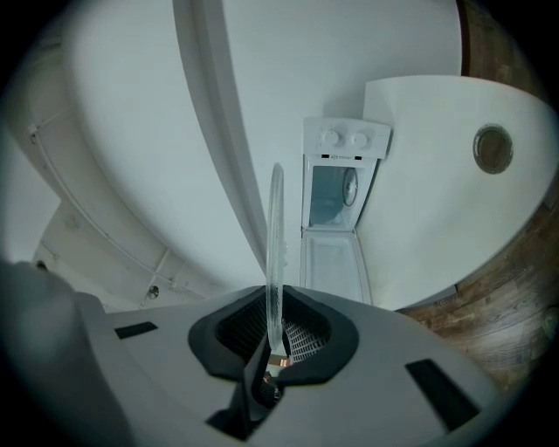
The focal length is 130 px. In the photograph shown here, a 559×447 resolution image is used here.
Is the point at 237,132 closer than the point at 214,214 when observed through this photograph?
Yes

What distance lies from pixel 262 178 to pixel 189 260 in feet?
6.976

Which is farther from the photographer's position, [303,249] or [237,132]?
[237,132]

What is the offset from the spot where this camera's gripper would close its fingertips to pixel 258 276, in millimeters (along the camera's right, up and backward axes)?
(-321, -768, -1794)

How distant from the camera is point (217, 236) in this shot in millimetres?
1211

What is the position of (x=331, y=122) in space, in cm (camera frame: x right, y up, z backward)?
(13.1, 25.2, -27.5)

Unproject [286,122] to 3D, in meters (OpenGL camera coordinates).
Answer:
(0.032, 0.505, -0.576)

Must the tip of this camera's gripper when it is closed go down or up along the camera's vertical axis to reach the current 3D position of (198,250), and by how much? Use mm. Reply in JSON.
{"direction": "down", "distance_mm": 320}

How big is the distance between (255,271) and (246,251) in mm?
546

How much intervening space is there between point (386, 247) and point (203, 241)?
1.578m

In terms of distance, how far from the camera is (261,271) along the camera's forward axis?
1699 millimetres

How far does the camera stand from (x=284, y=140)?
64.7 centimetres

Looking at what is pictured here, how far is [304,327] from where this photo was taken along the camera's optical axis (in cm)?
7.3

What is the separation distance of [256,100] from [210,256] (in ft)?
5.789

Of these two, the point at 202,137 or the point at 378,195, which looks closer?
the point at 378,195

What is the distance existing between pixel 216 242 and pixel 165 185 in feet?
2.417

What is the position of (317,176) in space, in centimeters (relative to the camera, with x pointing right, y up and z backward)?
(19.9, 24.0, -66.3)

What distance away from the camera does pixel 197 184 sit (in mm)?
773

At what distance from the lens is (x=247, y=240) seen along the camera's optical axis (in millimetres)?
1185

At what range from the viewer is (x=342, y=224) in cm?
58.2

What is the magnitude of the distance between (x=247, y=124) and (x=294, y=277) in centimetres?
209.2

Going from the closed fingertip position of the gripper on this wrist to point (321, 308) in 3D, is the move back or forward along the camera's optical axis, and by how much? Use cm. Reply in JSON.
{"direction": "back", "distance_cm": 3.9}

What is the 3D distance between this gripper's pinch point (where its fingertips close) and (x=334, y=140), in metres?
0.368

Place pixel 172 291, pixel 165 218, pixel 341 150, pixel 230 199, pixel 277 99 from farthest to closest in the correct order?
1. pixel 172 291
2. pixel 165 218
3. pixel 230 199
4. pixel 277 99
5. pixel 341 150

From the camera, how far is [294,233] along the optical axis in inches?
48.46

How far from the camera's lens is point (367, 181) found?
40.8cm

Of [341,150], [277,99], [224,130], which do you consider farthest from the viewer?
[224,130]
